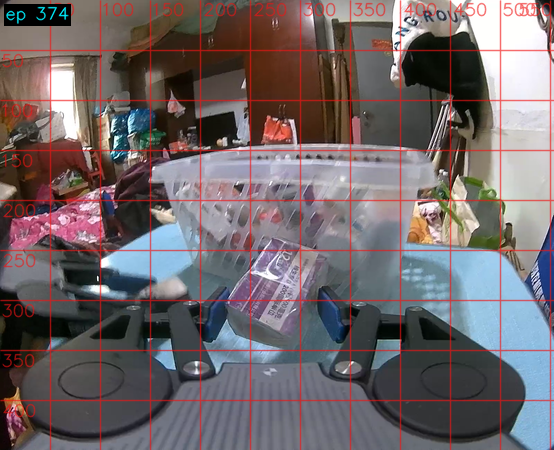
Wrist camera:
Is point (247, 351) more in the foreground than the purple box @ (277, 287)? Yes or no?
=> No.
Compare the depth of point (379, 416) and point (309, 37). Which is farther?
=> point (309, 37)
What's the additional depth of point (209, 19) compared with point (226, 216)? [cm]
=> 187.7
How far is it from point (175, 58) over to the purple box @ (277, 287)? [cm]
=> 343.0
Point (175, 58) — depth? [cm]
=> 250.2
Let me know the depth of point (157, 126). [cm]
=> 297.9
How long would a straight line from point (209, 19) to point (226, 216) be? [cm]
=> 309.7
